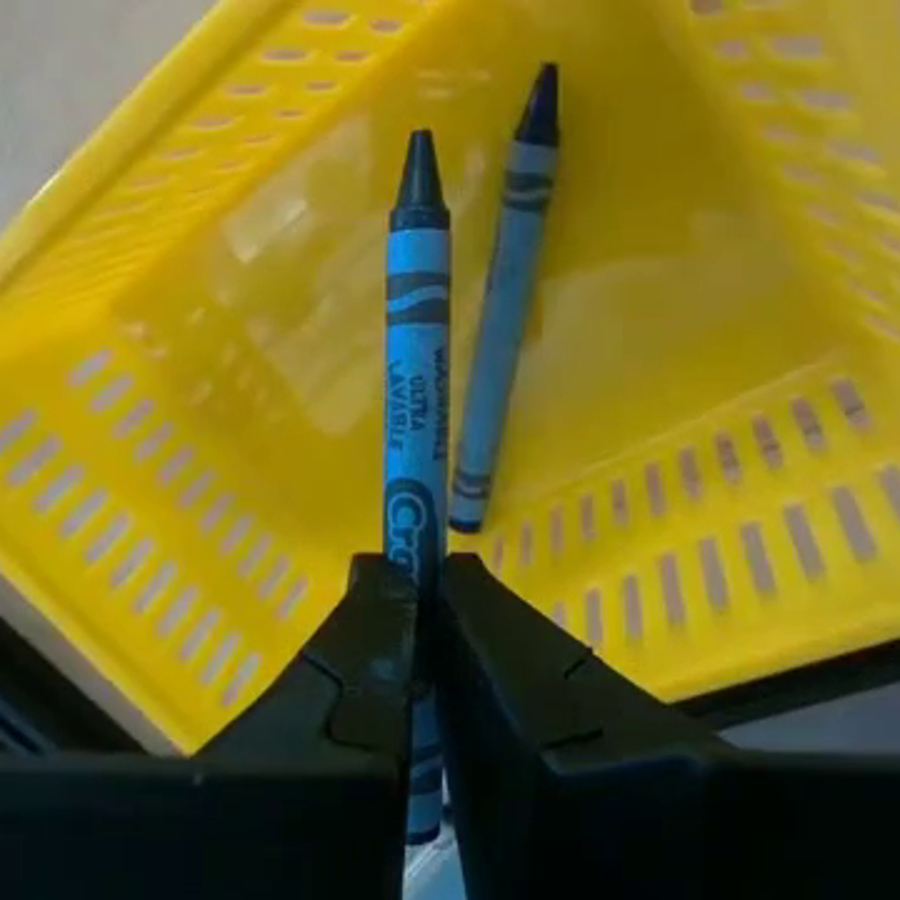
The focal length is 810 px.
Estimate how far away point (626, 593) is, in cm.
14.0
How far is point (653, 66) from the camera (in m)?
0.128
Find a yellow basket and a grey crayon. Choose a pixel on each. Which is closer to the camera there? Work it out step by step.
Yellow basket: at (168, 376), depth ≈ 18.5 cm
Grey crayon: at (506, 326), depth ≈ 15.1 cm
Compare the depths: 15.1 < 18.5
Closer to the camera: grey crayon
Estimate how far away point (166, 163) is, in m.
0.115
